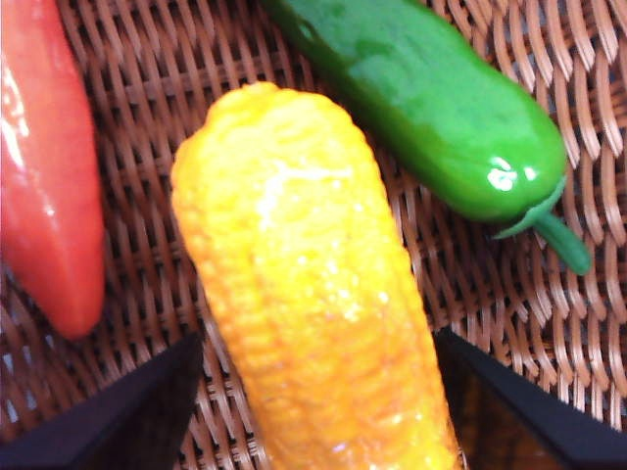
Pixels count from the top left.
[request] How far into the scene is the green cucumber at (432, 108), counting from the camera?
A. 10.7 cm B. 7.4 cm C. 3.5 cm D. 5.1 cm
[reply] A
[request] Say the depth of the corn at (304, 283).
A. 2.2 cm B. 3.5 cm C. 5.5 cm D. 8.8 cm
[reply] D
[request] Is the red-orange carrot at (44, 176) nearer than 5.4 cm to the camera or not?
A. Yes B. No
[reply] B
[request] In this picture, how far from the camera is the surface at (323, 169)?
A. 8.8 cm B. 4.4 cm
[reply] A
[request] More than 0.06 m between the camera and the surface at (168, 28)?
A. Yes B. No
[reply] A
